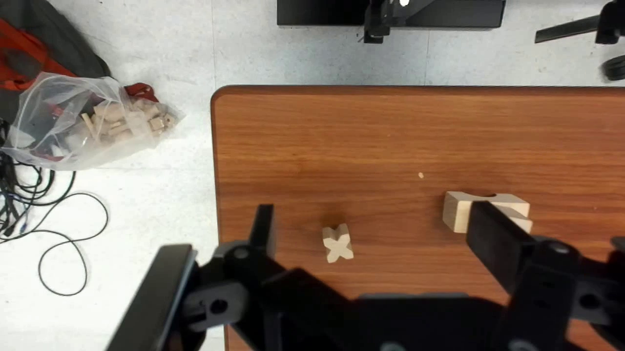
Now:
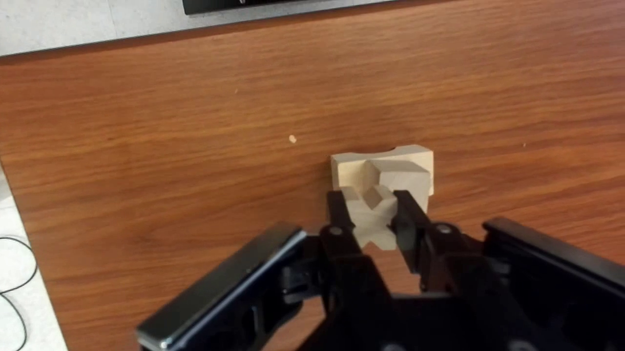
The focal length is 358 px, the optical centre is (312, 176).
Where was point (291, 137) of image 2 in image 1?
[420, 174]
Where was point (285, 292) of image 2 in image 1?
on the gripper
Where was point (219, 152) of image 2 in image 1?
[366, 176]
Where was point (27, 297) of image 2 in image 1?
[93, 248]
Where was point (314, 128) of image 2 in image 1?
[438, 170]
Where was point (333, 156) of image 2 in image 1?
[448, 192]
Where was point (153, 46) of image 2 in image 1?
[339, 96]
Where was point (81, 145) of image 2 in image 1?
[272, 155]
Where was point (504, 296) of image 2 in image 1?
on the gripper
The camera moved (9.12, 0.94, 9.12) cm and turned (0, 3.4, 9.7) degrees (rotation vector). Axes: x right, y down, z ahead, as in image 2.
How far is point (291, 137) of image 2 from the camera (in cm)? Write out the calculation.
Same point in image 1: (420, 174)
Lens distortion: small
Corrected for the turn = (420, 174) rotated by (0, -3.4, -9.7) degrees = (395, 158)
Parallax in x = 395 - 291 = 104 px
Pixels from centre = 395 - 312 = 83 px
Depth = (focal length * move right - pixels from centre * move ahead) / parallax = (358 * 9.12 - 83 * 9.12) / 104 = (3264.96 - 756.96) / 104 = 2508 / 104 = 24.1 cm
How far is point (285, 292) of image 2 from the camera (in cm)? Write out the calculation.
Same point in image 1: it moves with the camera, so can't triangulate
Depth: about 11.9 cm
